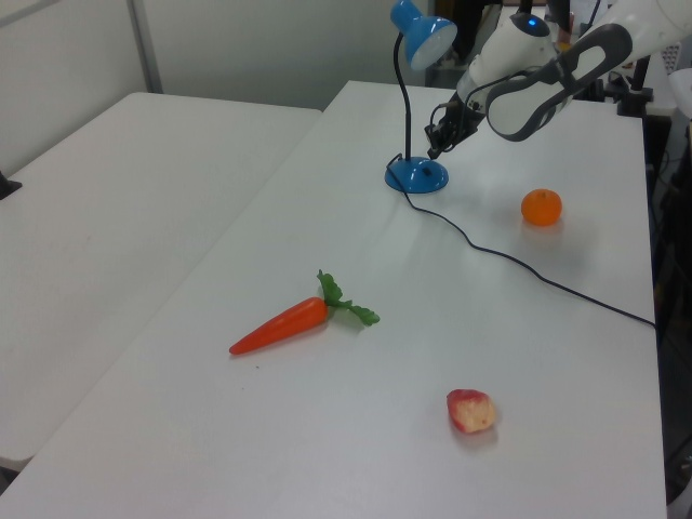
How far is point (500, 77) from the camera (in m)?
1.14
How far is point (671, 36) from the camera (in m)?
0.93
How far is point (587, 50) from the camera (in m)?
0.96
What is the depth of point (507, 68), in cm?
112.3
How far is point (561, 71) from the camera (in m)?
0.99
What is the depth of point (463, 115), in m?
1.24
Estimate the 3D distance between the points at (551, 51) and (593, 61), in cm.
15.2
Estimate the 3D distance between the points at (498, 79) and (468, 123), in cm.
12.1
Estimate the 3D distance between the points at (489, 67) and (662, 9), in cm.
30.0
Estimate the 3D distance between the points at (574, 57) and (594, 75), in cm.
3.8
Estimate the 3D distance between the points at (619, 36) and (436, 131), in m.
0.42
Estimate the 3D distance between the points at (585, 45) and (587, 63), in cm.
2.5
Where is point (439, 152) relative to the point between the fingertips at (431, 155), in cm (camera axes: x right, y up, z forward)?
1.3, 0.1, -2.0
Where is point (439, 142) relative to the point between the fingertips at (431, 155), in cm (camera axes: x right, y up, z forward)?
0.9, 1.9, -4.8
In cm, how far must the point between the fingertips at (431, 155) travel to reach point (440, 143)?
5.8
